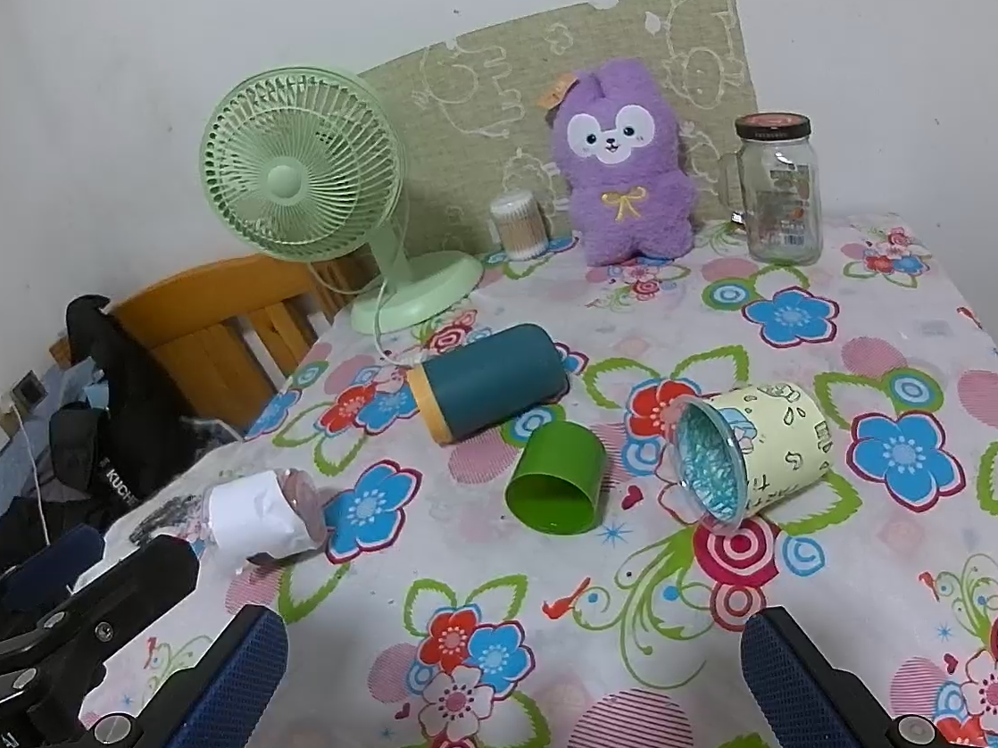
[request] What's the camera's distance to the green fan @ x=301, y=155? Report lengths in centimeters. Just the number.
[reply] 42.7
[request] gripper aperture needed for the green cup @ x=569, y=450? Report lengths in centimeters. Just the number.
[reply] 4.9
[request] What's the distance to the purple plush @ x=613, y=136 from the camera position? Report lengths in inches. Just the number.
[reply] 18.8
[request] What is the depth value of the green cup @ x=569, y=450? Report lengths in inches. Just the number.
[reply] 12.0
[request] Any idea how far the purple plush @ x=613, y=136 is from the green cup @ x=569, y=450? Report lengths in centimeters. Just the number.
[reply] 36.8
